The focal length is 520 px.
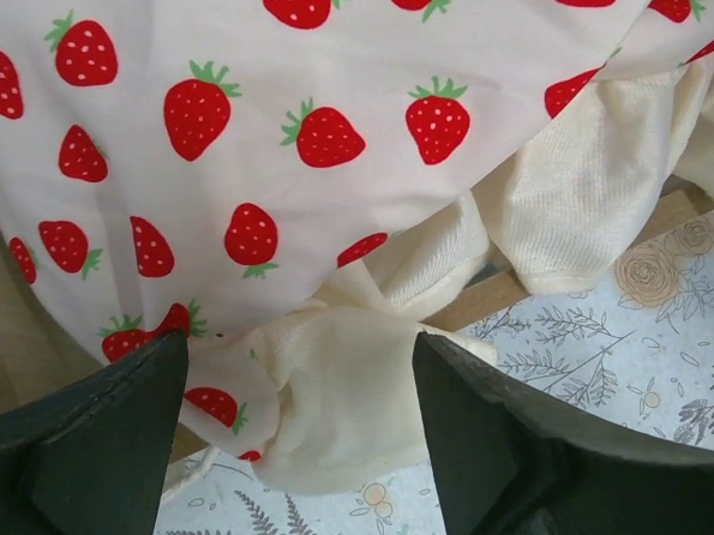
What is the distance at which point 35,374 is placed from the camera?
0.513ft

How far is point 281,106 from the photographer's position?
0.411 ft

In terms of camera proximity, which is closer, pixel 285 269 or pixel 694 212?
pixel 285 269

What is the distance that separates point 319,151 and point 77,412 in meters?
0.081

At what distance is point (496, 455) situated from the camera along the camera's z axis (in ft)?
0.289

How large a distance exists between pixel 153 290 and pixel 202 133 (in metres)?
0.047

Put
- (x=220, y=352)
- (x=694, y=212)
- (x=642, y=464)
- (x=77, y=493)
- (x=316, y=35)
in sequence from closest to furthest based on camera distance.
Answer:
(x=642, y=464), (x=77, y=493), (x=316, y=35), (x=220, y=352), (x=694, y=212)

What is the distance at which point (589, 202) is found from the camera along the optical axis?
0.174 metres

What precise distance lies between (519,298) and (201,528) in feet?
0.697

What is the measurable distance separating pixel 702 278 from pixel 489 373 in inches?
11.54

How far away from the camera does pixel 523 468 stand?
0.252 feet

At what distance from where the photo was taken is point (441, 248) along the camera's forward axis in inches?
6.73

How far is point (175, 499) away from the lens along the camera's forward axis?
0.901 ft

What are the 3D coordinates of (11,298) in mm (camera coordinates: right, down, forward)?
(-115, 10, 160)

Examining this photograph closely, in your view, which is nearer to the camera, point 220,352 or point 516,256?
point 220,352

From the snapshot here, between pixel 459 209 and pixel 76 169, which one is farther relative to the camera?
pixel 459 209

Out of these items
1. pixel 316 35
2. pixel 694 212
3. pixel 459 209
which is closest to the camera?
pixel 316 35

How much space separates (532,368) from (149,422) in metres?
0.253

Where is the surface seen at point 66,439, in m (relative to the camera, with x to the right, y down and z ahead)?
(-0.043, 0.026, 0.072)

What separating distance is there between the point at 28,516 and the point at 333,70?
10.8 cm

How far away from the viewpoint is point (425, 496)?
0.291m

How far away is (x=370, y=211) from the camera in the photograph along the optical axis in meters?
0.137

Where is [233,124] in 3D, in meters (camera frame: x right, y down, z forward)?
(-0.030, -0.035, 0.124)
